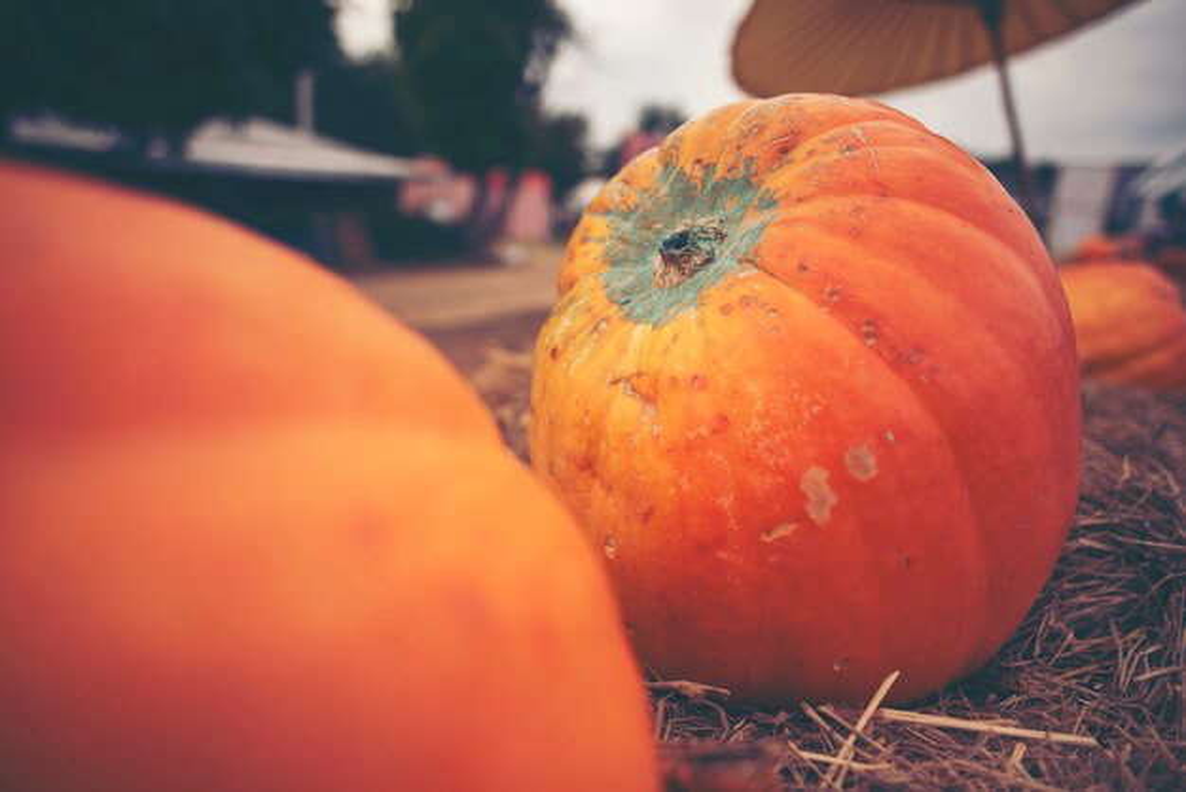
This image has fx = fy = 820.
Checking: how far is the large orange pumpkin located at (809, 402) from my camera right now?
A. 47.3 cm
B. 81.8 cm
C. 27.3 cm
A
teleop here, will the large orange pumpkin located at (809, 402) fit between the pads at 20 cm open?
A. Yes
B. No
B
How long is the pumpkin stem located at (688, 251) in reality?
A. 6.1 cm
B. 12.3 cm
A
